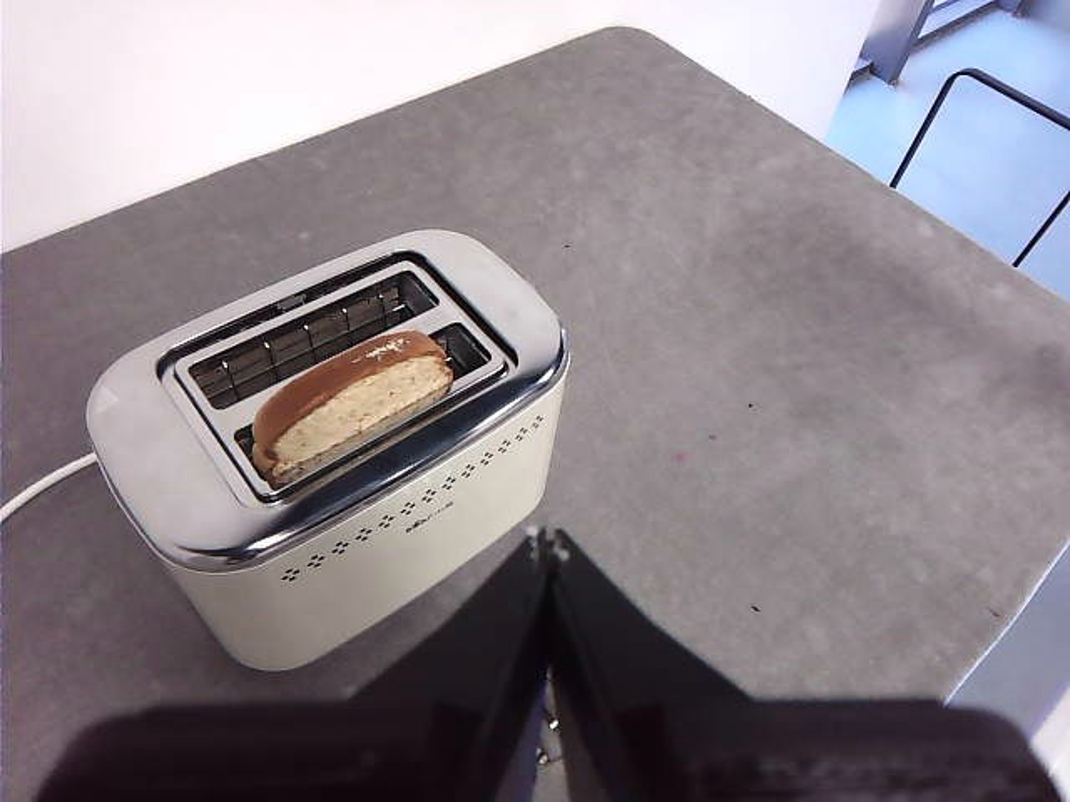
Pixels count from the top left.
Estimate the camera's range to the bread. [mm] Leave out the unit. Answer: 363
Estimate the camera's range to the toaster. [mm] Leave out the unit. Answer: 382
Estimate the camera's range to the brown crust. [mm] Leave out the unit. Answer: 356
I need the length of the bread. [mm] Leave out the unit. Answer: 103
Hey, how wide's the toaster? [mm] Leave out the unit. Answer: 255
